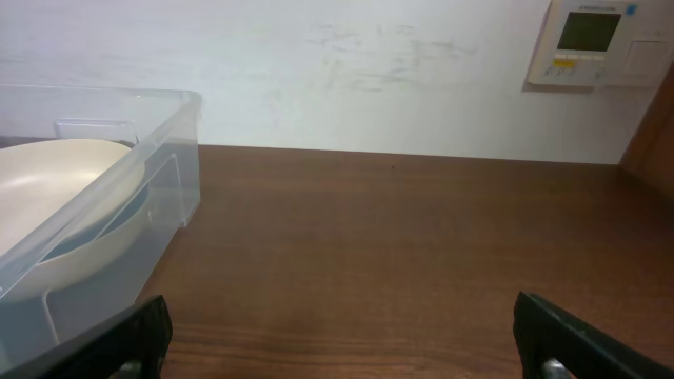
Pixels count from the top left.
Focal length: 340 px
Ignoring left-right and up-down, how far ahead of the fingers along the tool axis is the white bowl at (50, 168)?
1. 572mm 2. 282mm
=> 2
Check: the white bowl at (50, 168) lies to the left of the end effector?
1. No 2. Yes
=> 2
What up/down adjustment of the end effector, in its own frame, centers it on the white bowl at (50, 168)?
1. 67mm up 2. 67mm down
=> 2
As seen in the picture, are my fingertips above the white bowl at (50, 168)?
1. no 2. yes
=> 1
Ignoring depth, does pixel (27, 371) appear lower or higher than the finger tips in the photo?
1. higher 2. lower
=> 2
